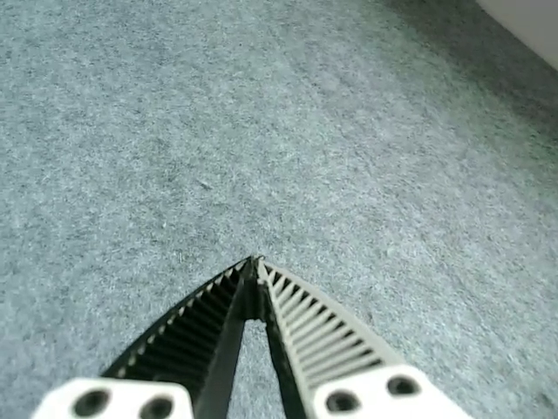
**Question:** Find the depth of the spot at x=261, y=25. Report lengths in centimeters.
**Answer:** I'd say 35.3cm.

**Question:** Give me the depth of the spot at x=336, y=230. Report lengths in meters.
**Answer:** 0.243m, roughly.

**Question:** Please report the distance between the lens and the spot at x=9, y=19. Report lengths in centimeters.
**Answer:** About 29.1cm.

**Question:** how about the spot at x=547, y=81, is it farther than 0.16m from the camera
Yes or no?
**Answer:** yes

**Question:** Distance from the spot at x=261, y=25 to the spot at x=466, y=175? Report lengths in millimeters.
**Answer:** ~217mm

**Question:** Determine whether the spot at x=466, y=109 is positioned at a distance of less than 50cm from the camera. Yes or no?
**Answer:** yes

